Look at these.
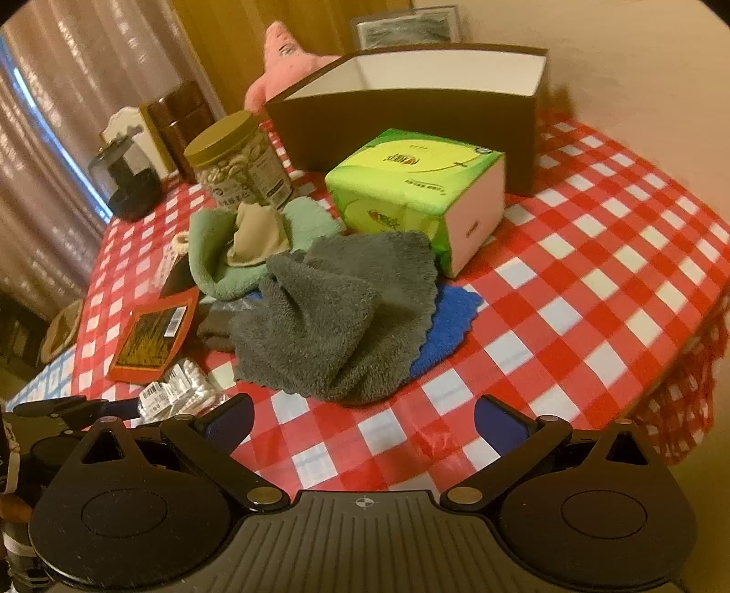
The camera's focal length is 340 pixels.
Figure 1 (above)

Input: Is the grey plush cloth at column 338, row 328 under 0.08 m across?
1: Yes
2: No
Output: 2
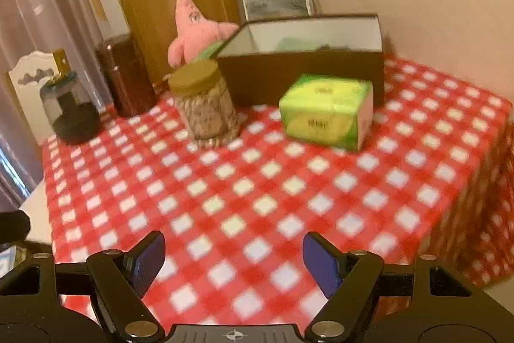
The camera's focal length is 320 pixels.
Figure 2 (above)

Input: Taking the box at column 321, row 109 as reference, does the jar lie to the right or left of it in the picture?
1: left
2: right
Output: 1
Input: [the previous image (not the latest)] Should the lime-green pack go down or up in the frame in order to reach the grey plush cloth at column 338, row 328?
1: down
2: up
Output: 1
